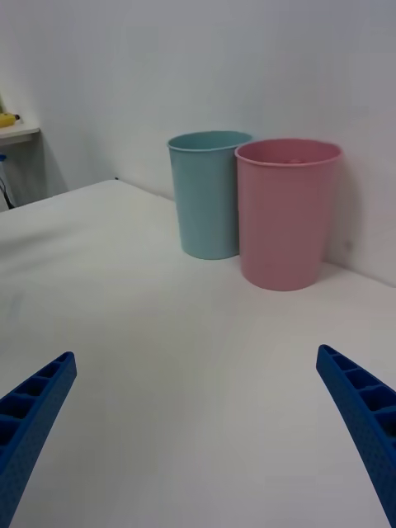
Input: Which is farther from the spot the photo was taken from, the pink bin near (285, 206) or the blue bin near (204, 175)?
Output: the blue bin
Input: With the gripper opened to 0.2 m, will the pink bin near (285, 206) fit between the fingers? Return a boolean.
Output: true
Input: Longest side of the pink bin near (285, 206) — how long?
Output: 0.265 m
